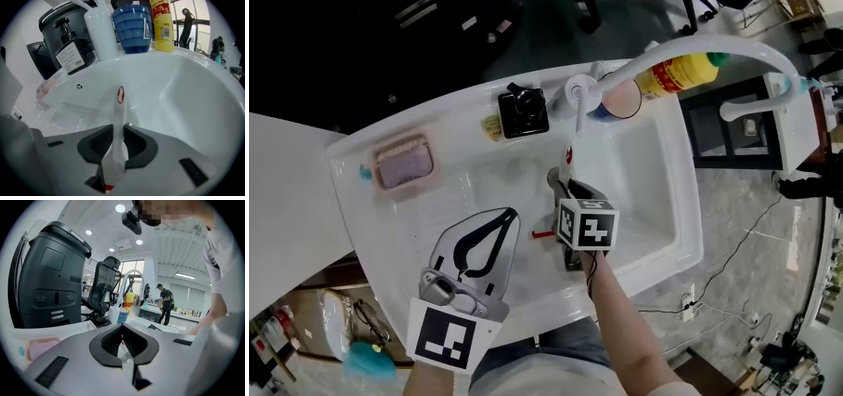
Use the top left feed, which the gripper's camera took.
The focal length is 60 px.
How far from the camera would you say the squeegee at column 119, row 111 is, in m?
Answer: Approximately 0.111 m.
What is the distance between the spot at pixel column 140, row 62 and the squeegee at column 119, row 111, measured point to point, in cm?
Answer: Approximately 12.3 cm.
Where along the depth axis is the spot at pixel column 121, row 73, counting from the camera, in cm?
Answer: Approximately 13.4 cm.
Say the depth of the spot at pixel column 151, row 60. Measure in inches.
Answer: Approximately 4.7 in.
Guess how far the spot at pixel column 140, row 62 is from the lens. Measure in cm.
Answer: Approximately 12.1 cm.
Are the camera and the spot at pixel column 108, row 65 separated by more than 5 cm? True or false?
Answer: True.
